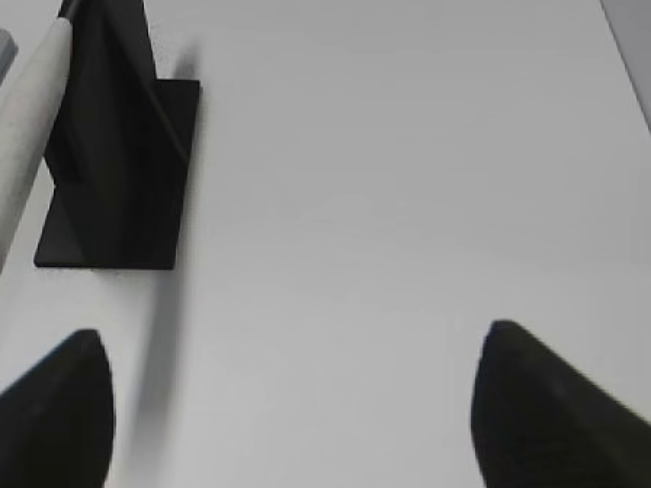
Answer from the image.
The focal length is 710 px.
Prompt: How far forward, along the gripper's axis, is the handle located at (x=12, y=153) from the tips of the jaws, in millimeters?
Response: 153 mm.

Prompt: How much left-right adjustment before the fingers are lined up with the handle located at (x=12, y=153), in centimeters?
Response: Left 10.1 cm.

